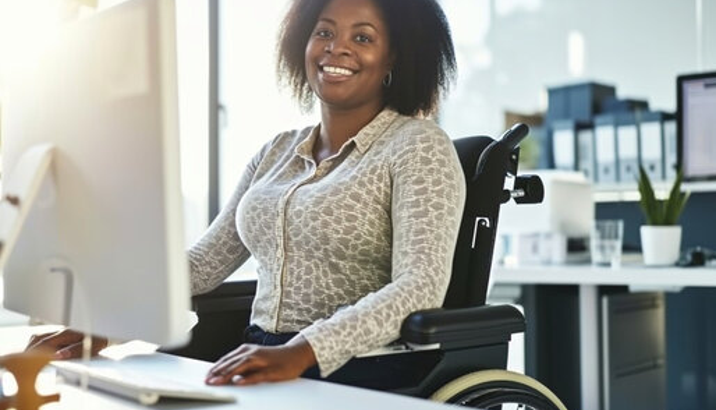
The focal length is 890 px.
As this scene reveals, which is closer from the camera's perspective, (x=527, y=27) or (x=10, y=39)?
(x=10, y=39)

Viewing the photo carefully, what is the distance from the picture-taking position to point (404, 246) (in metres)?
1.47

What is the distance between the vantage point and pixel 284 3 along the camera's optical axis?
204cm

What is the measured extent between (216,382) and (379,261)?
584 millimetres

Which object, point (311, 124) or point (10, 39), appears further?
point (10, 39)

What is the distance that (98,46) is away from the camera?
95 cm

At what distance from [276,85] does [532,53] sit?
10.7ft

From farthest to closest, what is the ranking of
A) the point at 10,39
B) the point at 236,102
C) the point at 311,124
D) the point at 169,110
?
the point at 236,102
the point at 10,39
the point at 311,124
the point at 169,110

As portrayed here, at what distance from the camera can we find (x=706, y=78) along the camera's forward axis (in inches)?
115

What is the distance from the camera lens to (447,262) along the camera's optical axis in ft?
4.79

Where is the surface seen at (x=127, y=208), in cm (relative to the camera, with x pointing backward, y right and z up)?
(-92, -24, 0)

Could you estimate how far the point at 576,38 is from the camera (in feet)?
16.2

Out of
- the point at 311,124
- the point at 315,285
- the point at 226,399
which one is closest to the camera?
the point at 226,399

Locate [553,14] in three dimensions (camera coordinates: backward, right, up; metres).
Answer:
(-5.03, 1.10, 1.07)

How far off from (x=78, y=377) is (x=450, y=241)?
2.06ft

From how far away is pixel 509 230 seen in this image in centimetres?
298

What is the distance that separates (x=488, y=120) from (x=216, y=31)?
196 centimetres

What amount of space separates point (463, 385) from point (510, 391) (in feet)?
0.29

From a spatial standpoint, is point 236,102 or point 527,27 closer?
point 236,102

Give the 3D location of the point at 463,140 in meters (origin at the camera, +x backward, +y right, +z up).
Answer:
(-1.82, 0.21, 0.13)

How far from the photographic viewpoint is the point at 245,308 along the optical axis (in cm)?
185

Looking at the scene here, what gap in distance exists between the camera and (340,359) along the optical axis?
1300mm

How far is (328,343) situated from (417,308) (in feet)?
0.59
